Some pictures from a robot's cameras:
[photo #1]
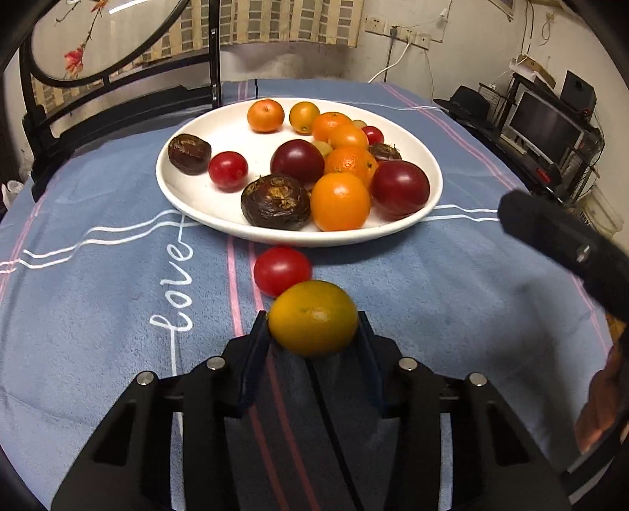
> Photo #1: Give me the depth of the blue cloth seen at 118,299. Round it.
12 cm
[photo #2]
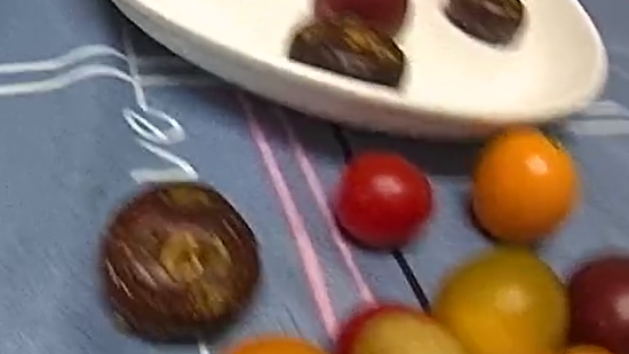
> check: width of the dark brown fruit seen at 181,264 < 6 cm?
yes
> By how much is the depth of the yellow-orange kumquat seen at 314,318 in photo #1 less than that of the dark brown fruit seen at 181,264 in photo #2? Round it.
8 cm
